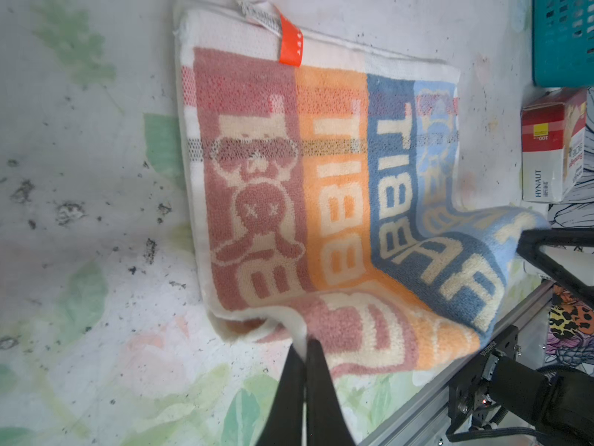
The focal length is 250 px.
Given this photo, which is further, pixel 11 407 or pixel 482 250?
pixel 482 250

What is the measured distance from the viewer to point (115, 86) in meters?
0.118

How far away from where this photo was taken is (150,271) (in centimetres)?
13.6

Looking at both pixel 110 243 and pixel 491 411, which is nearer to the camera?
pixel 110 243

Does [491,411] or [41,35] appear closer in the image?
[41,35]

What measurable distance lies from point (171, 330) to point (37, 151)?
0.329 feet

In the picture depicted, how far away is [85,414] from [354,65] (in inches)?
9.78

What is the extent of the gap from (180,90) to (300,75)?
2.82 inches

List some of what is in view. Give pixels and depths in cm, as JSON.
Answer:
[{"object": "towel", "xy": [336, 185], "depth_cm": 17.9}]

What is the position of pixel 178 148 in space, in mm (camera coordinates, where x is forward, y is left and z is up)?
(134, 63, 37)

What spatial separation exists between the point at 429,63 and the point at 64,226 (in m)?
0.285

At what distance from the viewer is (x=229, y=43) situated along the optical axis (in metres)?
0.131

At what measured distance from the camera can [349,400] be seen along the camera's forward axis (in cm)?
23.1

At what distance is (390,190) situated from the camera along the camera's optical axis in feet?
0.685

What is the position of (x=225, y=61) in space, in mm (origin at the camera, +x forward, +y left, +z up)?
(130, 37, 79)

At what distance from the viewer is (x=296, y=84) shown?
0.154m

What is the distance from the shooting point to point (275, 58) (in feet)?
0.474

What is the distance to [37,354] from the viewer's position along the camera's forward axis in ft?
0.388
